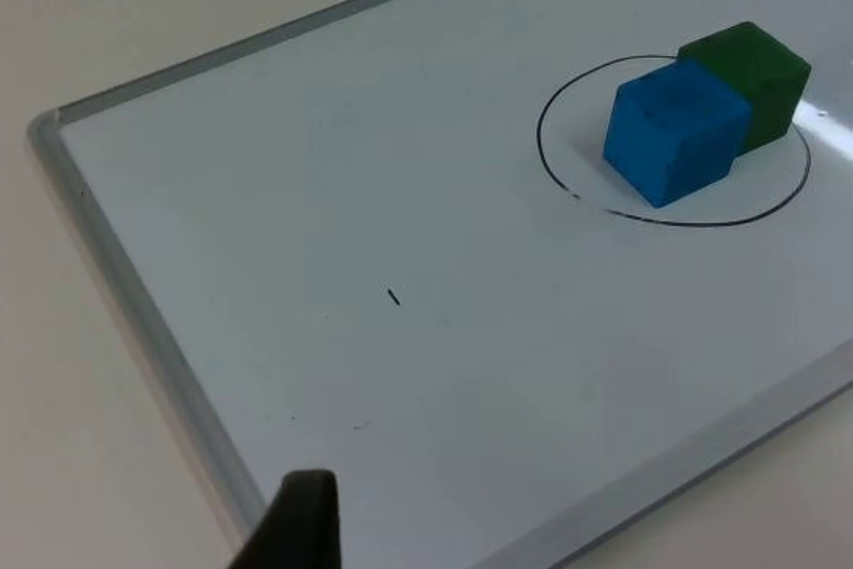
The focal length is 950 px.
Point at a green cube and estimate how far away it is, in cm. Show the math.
Location: (744, 55)
Edges: (724, 30), (787, 128)
Span in pixels = √((787 − 724)² + (128 − 30)²) = 117 px
Physical span ≈ 6.5 cm
Distance = focal length × physical span ÷ span in pixels = 950 × 6.5 ÷ 117 = 52.8 cm
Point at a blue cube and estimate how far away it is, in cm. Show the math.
Location: (677, 128)
Edges: (627, 82), (724, 177)
Span in pixels = √((724 − 627)² + (177 − 82)²) = 136 px
Physical span ≈ 7.5 cm
Distance = focal length × physical span ÷ span in pixels = 950 × 7.5 ÷ 136 = 52.4 cm
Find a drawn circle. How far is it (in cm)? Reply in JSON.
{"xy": [761, 190], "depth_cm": 52.0}
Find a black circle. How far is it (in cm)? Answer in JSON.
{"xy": [622, 214], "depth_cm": 51.5}
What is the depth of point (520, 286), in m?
0.487
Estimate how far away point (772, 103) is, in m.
0.514
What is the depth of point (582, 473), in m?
0.417
